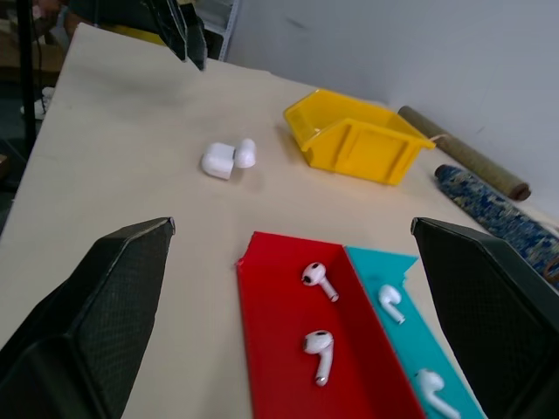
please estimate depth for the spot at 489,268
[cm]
Roughly 6.8 cm.
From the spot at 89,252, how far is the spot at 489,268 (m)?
0.080 m or so.
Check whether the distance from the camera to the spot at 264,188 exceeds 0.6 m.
nope
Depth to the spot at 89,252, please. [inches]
I'd say 2.7 in.
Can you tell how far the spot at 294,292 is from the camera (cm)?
About 26.3 cm from the camera.
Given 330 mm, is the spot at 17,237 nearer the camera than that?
yep
